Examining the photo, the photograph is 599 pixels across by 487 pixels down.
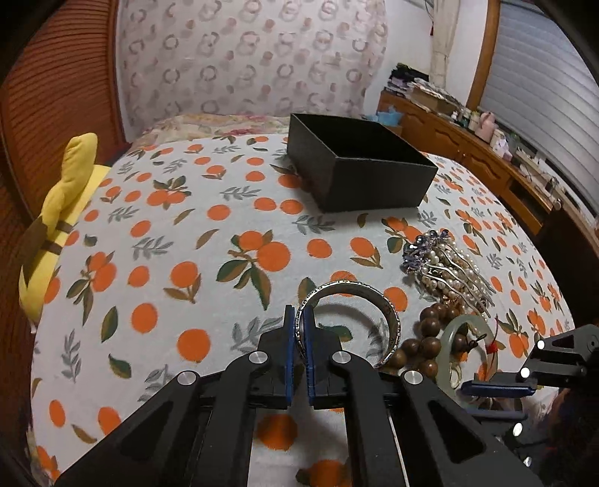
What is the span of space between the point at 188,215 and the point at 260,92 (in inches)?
78.27

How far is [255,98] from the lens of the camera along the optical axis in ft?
5.376

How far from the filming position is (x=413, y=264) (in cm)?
16.8

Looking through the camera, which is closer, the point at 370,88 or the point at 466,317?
the point at 466,317

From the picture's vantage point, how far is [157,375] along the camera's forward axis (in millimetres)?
99

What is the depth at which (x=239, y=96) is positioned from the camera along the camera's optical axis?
1580 millimetres

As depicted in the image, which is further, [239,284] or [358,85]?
[358,85]

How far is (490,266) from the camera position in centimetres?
19.8

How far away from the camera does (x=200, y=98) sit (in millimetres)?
1485

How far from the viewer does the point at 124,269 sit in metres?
0.138

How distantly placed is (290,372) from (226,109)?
2139 millimetres

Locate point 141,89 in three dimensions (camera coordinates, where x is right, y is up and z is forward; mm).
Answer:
(-1337, 1399, 1207)

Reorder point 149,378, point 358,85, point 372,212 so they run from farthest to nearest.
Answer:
point 358,85 > point 372,212 > point 149,378

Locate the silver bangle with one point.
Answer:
(359, 300)

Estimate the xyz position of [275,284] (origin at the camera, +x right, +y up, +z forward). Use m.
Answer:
(-0.016, -0.019, 0.152)

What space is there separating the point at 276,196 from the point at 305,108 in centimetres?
205.0

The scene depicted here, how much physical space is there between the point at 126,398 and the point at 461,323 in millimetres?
217

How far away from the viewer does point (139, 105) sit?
1.315 metres
